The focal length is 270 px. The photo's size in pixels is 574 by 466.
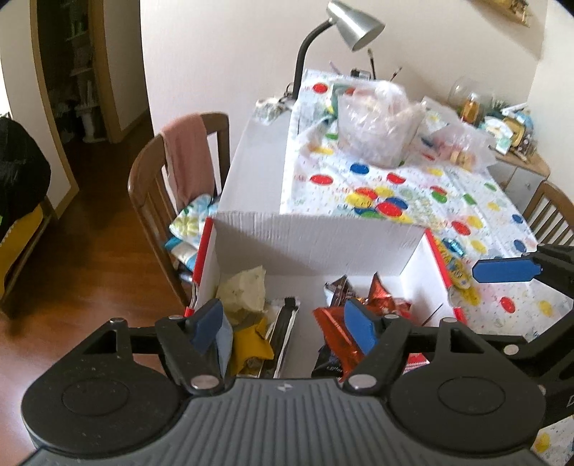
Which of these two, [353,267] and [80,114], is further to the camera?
[80,114]

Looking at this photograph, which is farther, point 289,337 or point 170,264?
point 170,264

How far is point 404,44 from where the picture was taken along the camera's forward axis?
2.486 feet

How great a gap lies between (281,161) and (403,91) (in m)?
0.34

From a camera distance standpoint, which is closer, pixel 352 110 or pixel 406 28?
pixel 352 110

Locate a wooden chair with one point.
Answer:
(150, 187)

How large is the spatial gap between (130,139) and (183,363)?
9.078ft

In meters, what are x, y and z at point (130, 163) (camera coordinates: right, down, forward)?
(-1.257, -0.619, 1.881)

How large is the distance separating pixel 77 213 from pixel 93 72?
1550 mm

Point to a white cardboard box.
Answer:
[316,239]

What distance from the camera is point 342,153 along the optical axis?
62.3cm

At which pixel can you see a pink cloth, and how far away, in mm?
(188, 153), 689 mm

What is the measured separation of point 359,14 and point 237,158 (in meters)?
0.55

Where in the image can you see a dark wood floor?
(89, 257)

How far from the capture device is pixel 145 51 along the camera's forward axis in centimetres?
76.6

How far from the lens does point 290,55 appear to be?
2.698ft

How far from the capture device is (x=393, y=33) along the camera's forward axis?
28.74 inches

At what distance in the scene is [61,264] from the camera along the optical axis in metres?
1.18

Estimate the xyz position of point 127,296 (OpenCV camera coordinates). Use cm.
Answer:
(-74.0, 27.2, 110.1)

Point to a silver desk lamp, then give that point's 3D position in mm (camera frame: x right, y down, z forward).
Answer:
(355, 24), at (196, -586, 541)

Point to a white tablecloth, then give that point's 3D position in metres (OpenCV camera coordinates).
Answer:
(412, 187), at (0.292, -0.118, 0.554)

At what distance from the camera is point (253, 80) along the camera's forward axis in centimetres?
89.7

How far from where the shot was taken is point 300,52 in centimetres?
70.9
